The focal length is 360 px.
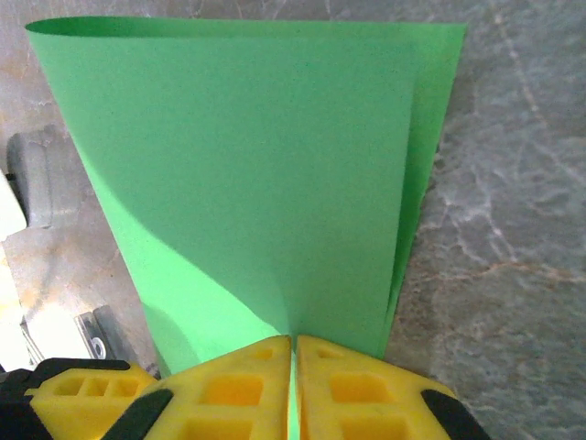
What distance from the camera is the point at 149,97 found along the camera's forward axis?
93mm

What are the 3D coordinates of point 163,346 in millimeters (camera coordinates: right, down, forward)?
(-57, 55, 152)

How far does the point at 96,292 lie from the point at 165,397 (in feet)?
0.605

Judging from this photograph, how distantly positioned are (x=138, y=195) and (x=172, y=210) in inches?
0.70

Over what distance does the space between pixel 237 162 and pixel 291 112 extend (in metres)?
0.020

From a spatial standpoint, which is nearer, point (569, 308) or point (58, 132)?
point (569, 308)

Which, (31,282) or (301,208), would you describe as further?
(31,282)

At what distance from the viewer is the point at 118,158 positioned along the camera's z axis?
115 millimetres

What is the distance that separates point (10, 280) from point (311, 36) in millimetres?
677

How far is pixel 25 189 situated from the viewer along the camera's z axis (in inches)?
11.33

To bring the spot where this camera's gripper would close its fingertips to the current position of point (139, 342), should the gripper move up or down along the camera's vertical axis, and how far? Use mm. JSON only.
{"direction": "down", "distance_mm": 29}

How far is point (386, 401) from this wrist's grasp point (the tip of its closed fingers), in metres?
0.034

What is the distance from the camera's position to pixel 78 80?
0.111 metres

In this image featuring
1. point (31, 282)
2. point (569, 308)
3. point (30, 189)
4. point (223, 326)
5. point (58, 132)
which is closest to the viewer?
point (569, 308)

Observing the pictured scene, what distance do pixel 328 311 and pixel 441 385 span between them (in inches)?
1.04

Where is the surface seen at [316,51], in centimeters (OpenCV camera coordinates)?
(0.3, -2.8, 6.1)

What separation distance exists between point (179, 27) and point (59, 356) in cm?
42.3

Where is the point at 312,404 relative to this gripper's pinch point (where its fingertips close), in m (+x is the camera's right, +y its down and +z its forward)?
(0.002, -0.004, -0.034)

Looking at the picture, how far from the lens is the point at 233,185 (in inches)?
3.35

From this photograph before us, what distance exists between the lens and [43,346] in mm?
459

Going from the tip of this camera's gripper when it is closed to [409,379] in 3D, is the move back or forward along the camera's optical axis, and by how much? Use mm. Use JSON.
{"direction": "back", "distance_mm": 26}

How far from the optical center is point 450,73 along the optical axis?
0.053 metres

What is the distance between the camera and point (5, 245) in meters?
0.461

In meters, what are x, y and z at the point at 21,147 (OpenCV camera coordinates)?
(-0.202, -0.051, 0.260)

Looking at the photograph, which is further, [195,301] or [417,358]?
[195,301]

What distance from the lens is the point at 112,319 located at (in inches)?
8.16

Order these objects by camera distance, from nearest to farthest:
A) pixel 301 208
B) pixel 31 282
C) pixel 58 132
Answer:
pixel 301 208 → pixel 58 132 → pixel 31 282
